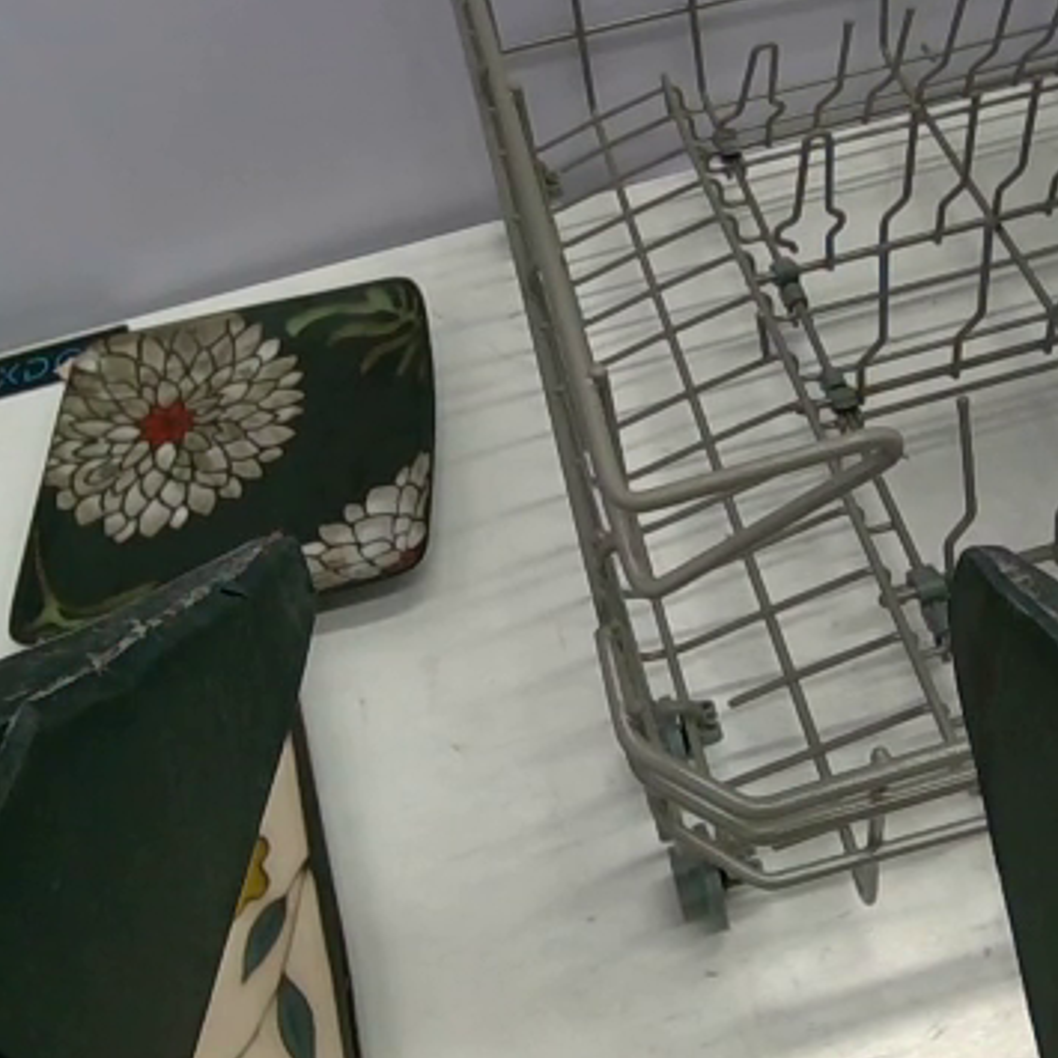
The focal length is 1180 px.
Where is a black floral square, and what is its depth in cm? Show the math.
Pixel: (207, 433)
Endpoints: (41, 489), (432, 424)
Apparent span = √((432 - 41)² + (489 - 424)²) = 396 px
Real span ≈ 19.4 cm
Distance from the camera = focal length · real span / apparent span = 1180 · 19.4 / 396 = 57.8 cm
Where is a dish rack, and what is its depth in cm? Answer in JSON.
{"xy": [898, 275], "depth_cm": 59.2}
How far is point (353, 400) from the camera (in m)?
0.584
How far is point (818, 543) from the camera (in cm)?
49.7
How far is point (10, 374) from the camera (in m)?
0.649
